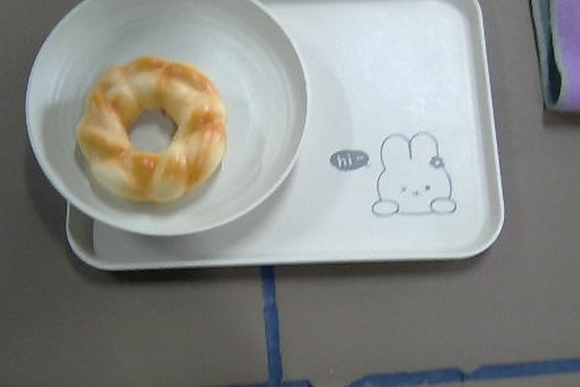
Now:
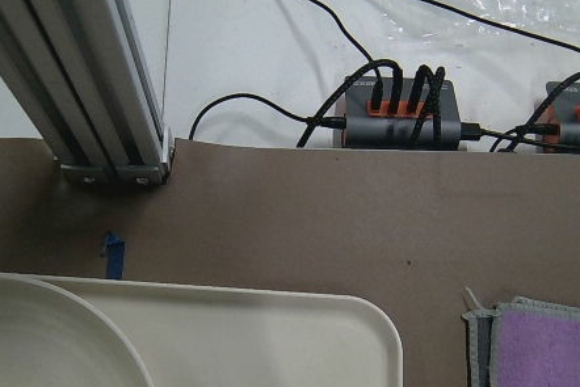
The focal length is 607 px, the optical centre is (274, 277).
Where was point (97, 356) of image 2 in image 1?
[245, 37]
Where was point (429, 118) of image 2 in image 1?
out of view
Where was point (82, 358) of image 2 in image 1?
[233, 42]
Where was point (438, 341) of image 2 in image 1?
[507, 11]
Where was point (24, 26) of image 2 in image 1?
out of view
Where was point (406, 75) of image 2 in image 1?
out of view
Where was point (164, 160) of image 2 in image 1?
out of view
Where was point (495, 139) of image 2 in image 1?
out of view
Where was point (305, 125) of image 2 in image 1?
out of view
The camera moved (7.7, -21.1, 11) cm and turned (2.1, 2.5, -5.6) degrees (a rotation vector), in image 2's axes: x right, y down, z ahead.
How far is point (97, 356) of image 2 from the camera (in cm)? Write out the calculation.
In image 1: (245, 37)
Lens distortion: small
With the camera's turn undone = (245, 37) rotated by (-2.1, -2.5, 5.6) degrees = (241, 59)
Disparity in y = 59 - 356 = -297 px
Pixels from centre = 59 - 277 = -218 px
Depth = (focal length * move down - pixels from centre * move ahead) / disparity = (607 * (-21.1) - (-218) * 11) / (-297) = (-12807.7 - (-2398)) / (-297) = -10409.7 / (-297) = 35.0 cm
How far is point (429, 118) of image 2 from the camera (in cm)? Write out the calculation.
In image 1: out of view, so can't triangulate
Estimated depth ≈ 48.7 cm
